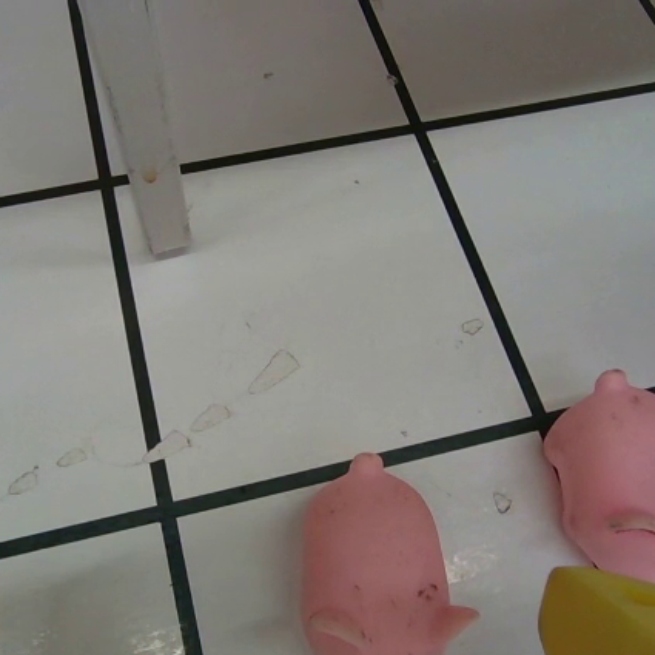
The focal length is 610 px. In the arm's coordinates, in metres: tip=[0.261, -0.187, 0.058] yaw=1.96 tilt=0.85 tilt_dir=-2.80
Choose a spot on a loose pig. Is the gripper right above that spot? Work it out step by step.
Loose pig: pixel (376, 594)
Going straight down, the gripper lands at: (253, 605)
Gap right in the picture ≈ 0.023 m
Gap up in the picture ≈ 0.001 m
Picture right, in the arm's axes = (cos(yaw), sin(yaw)) = (cos(1.96), sin(1.96)) = (-0.379, 0.925)
Picture up, in the arm's axes = (-sin(yaw), cos(yaw)) = (-0.925, -0.379)
Move = gap right * picture right + gap up * picture up = 0.023 * (-0.379, 0.925) + 0.001 * (-0.925, -0.379) = (-0.010, 0.021) m
Goal = tip + move = (0.261, -0.187) + (-0.010, 0.021) = (0.251, -0.166) m
Distance to move = sqrt((-0.010)^2 + 0.021^2) = 0.023 m
Lined up (within 0.02 m)? 0.023 >= 0.02, so no
